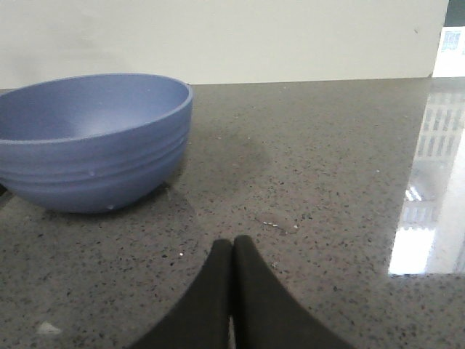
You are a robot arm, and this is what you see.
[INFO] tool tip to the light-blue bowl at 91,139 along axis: 8.5 cm.
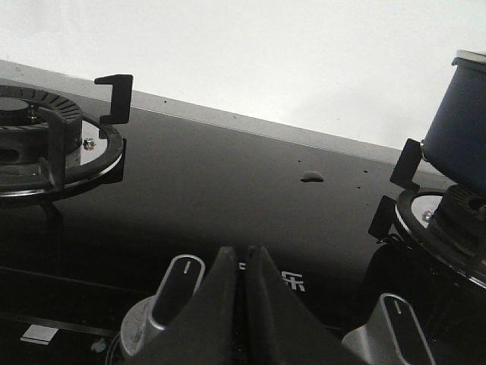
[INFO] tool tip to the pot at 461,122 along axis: 18.7 cm.
